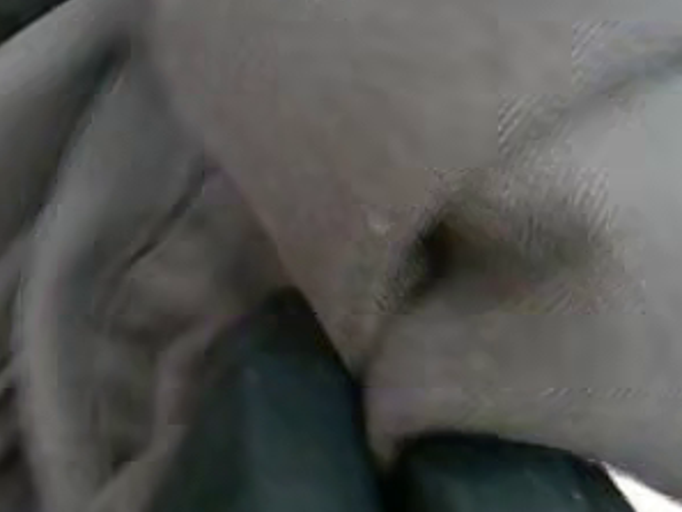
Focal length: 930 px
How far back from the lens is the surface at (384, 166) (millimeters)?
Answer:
Its depth is about 65mm.
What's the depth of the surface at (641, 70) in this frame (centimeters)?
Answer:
6.9cm or so.
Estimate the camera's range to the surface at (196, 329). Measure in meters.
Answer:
Depth: 0.090m.
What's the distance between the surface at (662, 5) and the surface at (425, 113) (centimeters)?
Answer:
That's roughly 2.0cm.
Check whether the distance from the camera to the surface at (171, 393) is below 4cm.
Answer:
nope
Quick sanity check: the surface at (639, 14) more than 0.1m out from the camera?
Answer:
nope
